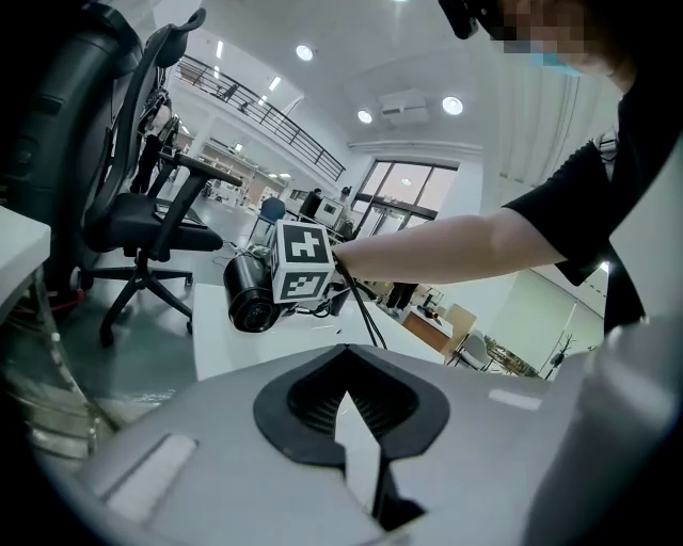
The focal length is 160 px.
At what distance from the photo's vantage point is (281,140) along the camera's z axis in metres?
4.06

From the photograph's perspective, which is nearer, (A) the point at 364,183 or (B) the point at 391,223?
(B) the point at 391,223

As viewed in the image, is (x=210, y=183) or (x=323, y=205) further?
(x=210, y=183)

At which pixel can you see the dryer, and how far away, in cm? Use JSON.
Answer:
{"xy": [251, 298], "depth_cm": 17.9}

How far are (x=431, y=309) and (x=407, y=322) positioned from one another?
0.28 metres

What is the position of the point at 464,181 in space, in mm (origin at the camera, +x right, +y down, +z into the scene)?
(3144, -2269, 3302)

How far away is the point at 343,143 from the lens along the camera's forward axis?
5.37 m

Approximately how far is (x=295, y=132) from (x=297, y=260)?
626.0cm

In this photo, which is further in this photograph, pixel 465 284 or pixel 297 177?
pixel 297 177

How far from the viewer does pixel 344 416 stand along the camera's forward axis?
0.21 m

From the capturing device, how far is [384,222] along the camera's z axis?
5004mm

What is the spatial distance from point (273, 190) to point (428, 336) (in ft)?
18.84

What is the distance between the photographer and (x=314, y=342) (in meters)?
0.32

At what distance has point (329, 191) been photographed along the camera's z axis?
602.9 centimetres

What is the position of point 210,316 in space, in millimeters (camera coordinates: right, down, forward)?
(-219, 78, 215)

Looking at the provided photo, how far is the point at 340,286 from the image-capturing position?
28.0 cm

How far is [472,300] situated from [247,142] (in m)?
7.32

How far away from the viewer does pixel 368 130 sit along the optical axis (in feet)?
15.49
